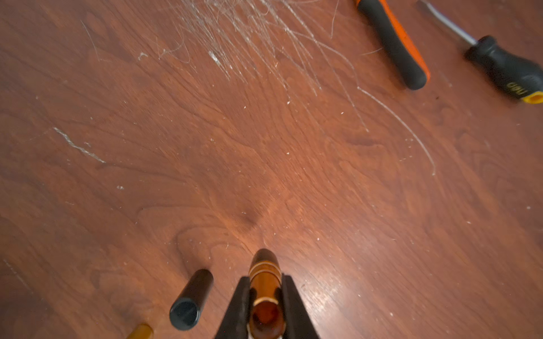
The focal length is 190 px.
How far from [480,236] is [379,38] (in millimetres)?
221

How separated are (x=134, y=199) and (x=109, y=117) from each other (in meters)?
0.07

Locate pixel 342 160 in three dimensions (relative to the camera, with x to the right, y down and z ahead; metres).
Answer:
(0.076, -0.013, 0.190)

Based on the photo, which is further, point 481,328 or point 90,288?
point 481,328

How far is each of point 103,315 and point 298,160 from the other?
0.21 metres

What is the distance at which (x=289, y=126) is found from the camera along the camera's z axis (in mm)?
188

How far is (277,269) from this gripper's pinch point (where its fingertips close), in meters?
0.007

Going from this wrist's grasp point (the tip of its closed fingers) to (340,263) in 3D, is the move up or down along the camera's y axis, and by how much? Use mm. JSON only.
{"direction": "down", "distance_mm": 30}

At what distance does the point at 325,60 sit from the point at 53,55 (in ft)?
0.85

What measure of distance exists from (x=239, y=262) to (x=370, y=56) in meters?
0.23

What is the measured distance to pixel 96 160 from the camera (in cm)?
17.2

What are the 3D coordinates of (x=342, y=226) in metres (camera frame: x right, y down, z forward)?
(0.074, 0.048, 0.186)

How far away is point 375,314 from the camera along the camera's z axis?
7.23 inches

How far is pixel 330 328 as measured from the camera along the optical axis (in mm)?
179

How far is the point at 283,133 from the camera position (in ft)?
0.61

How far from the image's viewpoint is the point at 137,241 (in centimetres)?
17.0

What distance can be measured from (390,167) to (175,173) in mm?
212

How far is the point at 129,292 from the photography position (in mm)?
167

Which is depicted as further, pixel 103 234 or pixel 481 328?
pixel 481 328

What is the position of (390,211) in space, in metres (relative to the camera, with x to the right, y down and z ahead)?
(0.124, 0.035, 0.192)

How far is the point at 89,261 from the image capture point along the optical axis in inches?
6.53

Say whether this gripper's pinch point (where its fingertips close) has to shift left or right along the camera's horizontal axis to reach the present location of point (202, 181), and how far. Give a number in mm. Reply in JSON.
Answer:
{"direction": "left", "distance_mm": 61}

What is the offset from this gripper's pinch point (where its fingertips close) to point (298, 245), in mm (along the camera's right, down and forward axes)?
(29, 12, 86)

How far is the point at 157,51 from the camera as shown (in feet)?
0.60
